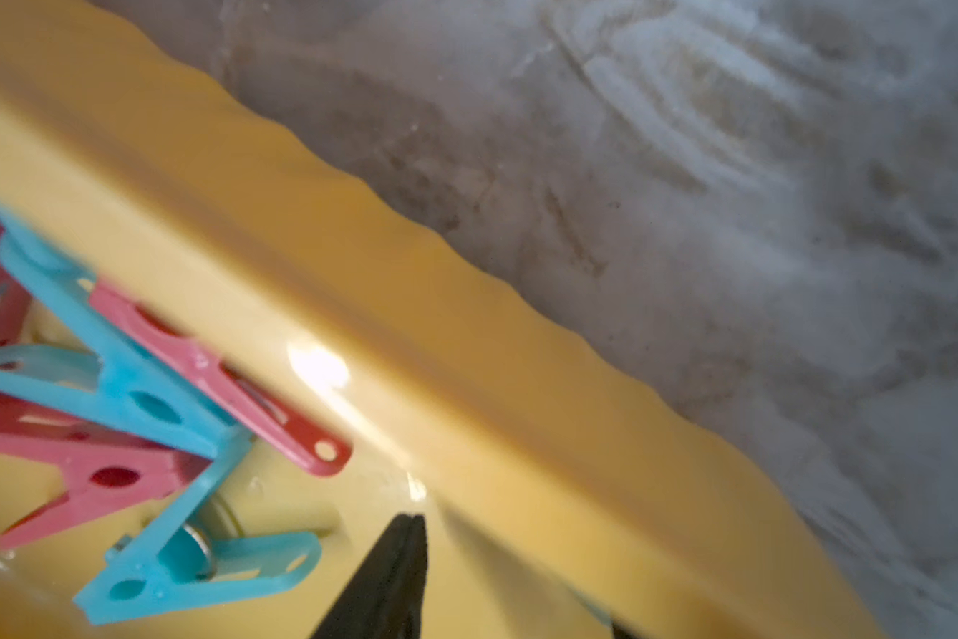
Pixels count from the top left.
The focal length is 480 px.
How far sideways, vertically and forward or back is the red clothespin at (301,440) from the tool tip? No need to be exact. Spell it out.
=> Left by forty-two millimetres, up by eighteen millimetres, forward by six millimetres.
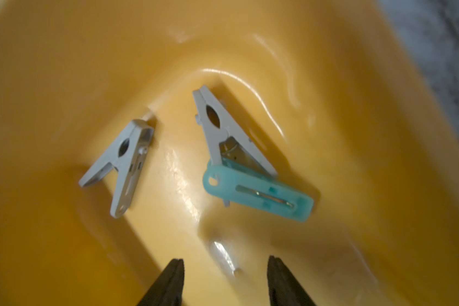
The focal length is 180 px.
How far sideways, vertically and forward or back is the grey clothespin at (123,156) from the tool tip? No need to be exact. Spell it out.
=> Left by fifty-eight millimetres, up by forty-five millimetres, forward by thirty millimetres.
